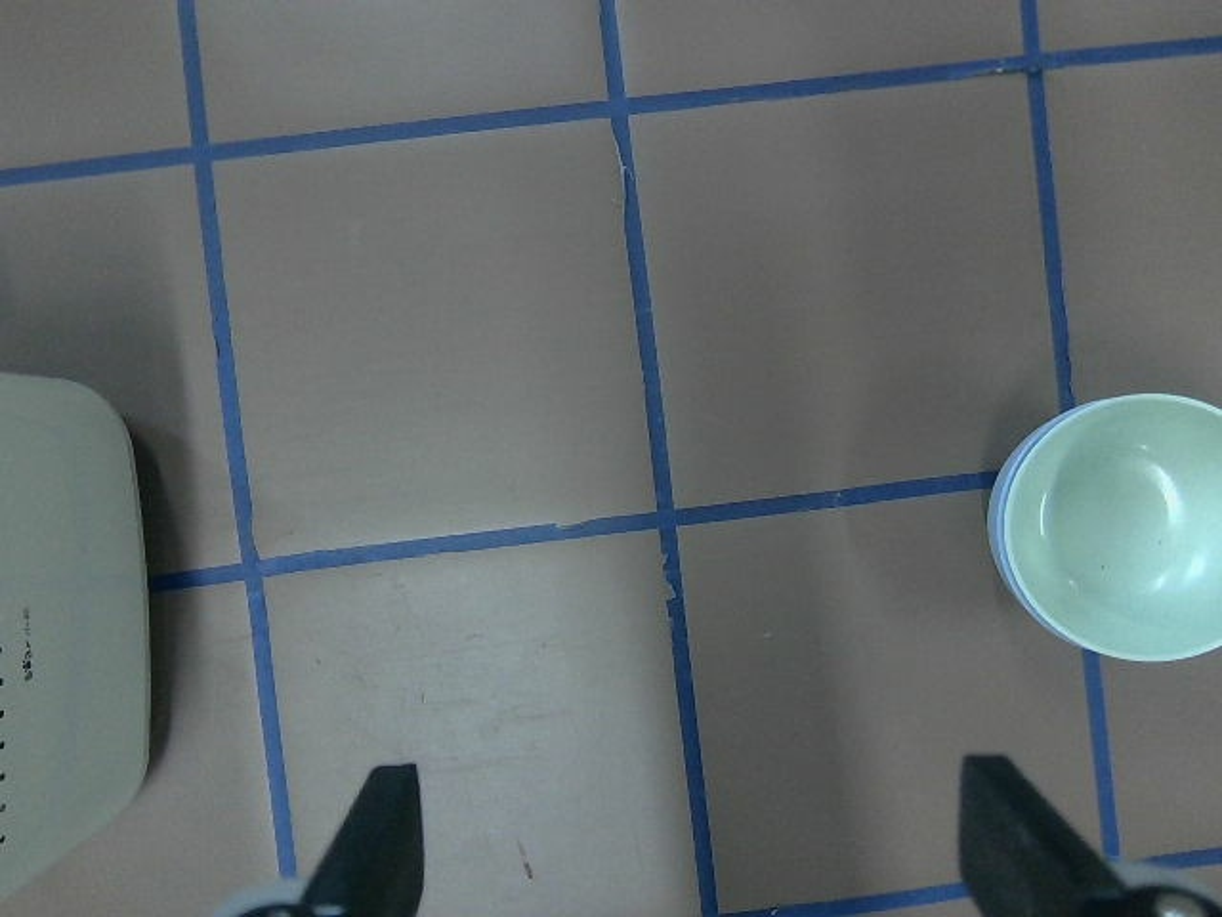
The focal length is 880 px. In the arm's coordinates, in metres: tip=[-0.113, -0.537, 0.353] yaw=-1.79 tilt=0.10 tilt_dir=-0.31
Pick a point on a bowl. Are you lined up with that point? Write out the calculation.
Bowl: pixel (1104, 505)
Going straight down, the gripper lands at: (632, 557)
Gap right in the image ≈ 0.274 m
Gap up in the image ≈ 0.028 m
Image right, in the arm's axes = (cos(yaw), sin(yaw)) = (cos(-1.79), sin(-1.79)) = (-0.217, -0.976)
Image up, in the arm's axes = (-sin(yaw), cos(yaw)) = (0.976, -0.217)
Move = gap right × image right + gap up × image up = 0.274 × (-0.217, -0.976) + 0.028 × (0.976, -0.217) = (-0.032, -0.274) m
Target = tip + move = (-0.113, -0.537) + (-0.032, -0.274) = (-0.145, -0.811) m
Distance to move = √((-0.032)² + (-0.274)²) = 0.276 m
Lined up (within 0.02 m)? 0.276 ≥ 0.02, so no
